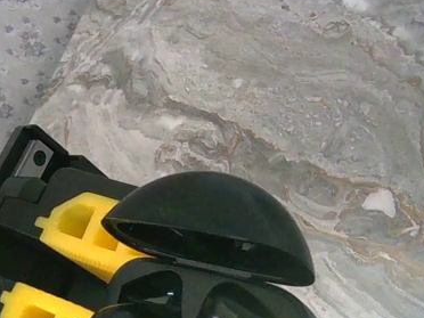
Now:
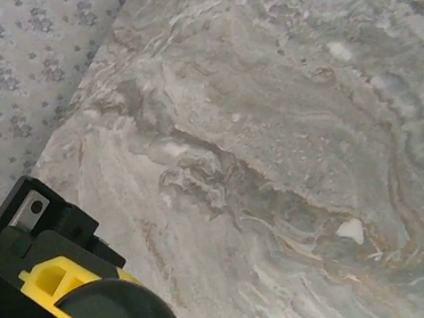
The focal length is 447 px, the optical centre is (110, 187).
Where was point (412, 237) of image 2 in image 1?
out of view
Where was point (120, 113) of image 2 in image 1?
[107, 86]
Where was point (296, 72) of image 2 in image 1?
[305, 28]
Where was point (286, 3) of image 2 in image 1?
out of view
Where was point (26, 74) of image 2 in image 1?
[3, 49]
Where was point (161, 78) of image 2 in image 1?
[150, 45]
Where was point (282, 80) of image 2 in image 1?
[288, 38]
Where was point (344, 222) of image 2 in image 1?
[371, 194]
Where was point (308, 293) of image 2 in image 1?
[333, 275]
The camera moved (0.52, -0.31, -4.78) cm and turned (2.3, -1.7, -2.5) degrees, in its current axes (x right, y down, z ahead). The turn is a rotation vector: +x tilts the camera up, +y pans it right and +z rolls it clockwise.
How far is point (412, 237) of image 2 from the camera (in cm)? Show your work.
Same point in image 1: out of view, so can't triangulate
Estimated depth ≈ 31.0 cm
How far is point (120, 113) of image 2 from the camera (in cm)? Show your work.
Same point in image 1: (107, 86)
Lens distortion: small
Corrected for the turn = (107, 86) rotated by (-2.3, 1.7, 2.5) degrees = (124, 105)
Disparity in y = 105 - 113 = -8 px, too small to triangulate
Estimated depth ≈ 63.2 cm
